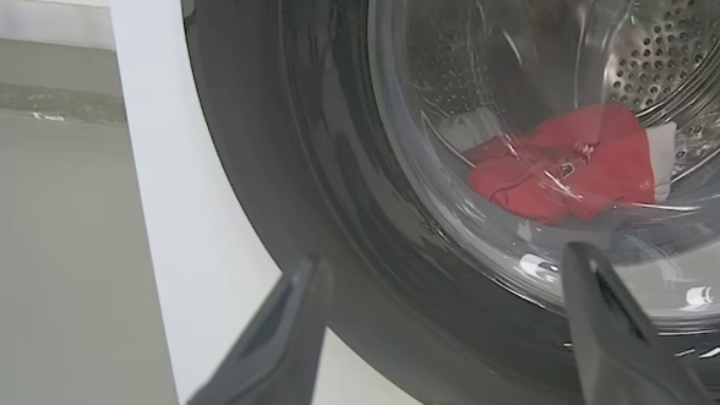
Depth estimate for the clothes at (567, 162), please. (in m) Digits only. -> 0.397
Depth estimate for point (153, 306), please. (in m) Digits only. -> 0.726
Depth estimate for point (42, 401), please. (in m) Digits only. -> 0.631
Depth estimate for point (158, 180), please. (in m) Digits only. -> 0.376
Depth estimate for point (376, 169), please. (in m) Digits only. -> 0.345
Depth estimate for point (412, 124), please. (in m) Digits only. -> 0.354
